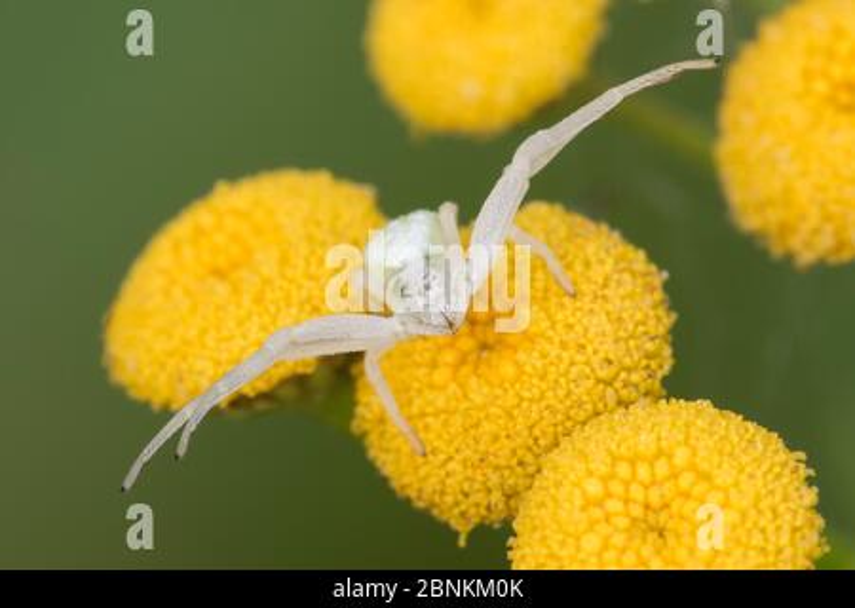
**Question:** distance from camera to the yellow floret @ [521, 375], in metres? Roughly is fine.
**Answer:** Looking through the camera, the yellow floret @ [521, 375] is about 0.06 metres away.

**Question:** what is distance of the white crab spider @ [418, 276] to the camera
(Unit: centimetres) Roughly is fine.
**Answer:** Looking through the camera, the white crab spider @ [418, 276] is about 6 centimetres away.

